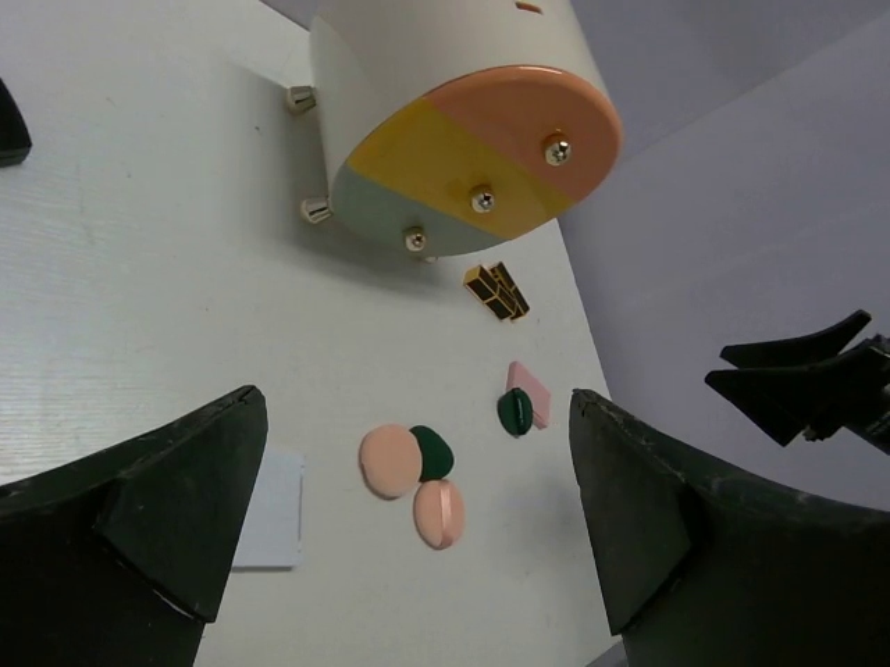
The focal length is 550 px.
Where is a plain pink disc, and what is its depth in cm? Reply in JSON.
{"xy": [391, 459], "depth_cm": 45.3}
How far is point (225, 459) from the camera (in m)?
0.12
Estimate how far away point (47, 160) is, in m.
0.34
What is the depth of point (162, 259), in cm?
37.3
